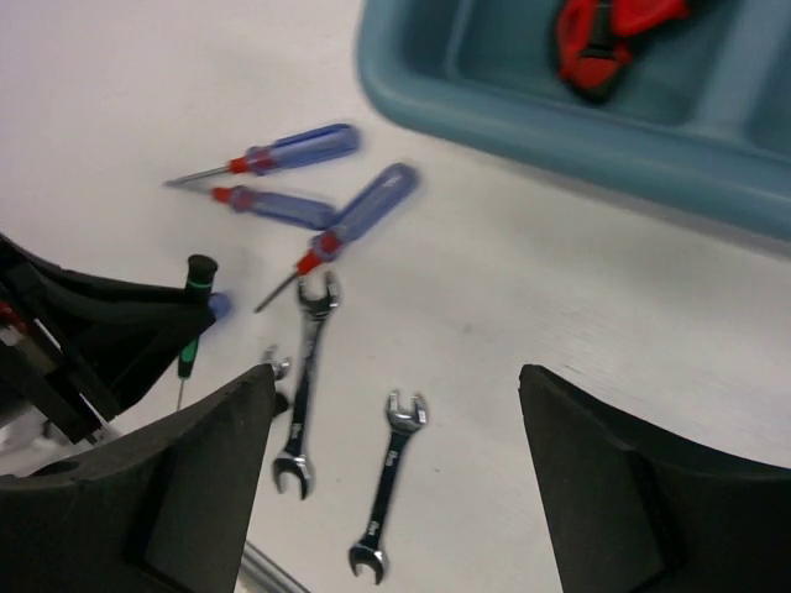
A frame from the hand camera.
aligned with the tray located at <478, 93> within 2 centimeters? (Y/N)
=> N
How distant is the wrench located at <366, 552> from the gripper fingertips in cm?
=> The wrench located at <366, 552> is 26.2 centimeters away.
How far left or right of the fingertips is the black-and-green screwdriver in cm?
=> Roughly 12.1 centimeters to the left for the black-and-green screwdriver.
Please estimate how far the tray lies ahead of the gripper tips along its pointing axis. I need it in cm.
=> About 9.1 centimeters along the axis.
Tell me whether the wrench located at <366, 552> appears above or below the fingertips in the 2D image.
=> In the 2D image, the wrench located at <366, 552> is below the fingertips.
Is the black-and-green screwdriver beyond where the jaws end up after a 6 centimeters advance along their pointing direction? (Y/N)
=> Y
